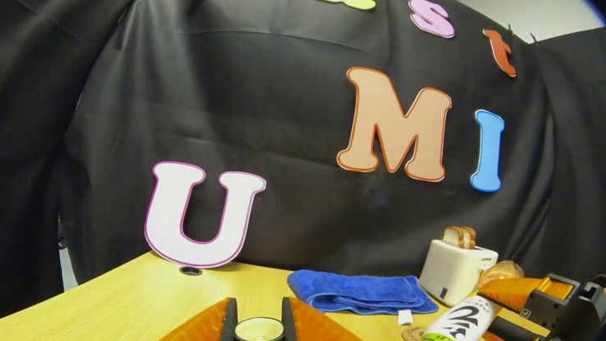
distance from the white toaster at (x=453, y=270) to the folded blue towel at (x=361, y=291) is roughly 22.7 cm
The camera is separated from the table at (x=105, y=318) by 22.6 cm.
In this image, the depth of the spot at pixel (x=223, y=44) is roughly 65.8 cm.
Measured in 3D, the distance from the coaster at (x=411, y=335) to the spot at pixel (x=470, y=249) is 30.4 cm.
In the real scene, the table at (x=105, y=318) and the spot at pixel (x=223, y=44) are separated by 77.7 cm, point to point.
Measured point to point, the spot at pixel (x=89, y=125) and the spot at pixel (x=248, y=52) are 47.7 cm apart.
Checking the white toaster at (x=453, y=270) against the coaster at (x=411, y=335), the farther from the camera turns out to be the white toaster.
